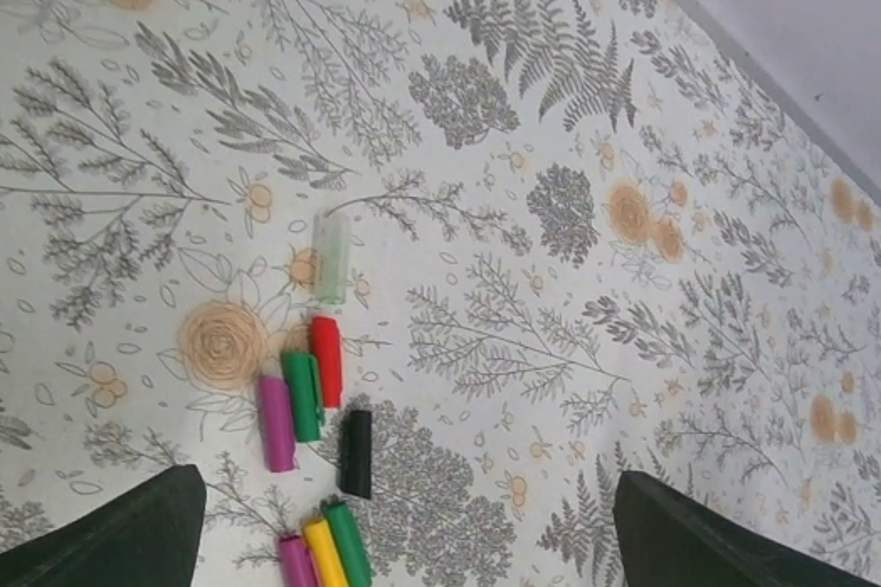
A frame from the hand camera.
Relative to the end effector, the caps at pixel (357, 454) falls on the left.
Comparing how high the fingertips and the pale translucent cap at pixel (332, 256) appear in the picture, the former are lower.
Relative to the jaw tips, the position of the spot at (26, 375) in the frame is higher.
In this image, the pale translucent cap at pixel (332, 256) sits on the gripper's left.
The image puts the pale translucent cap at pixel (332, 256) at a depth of 345 mm.
